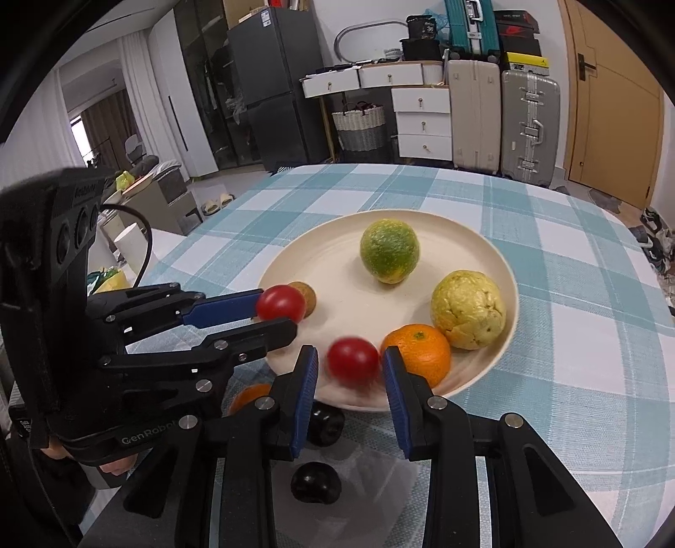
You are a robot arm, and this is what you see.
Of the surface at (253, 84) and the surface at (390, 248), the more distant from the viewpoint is the surface at (253, 84).
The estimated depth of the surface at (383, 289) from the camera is 8.1 in.
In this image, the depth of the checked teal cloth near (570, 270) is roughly 7.3 in.
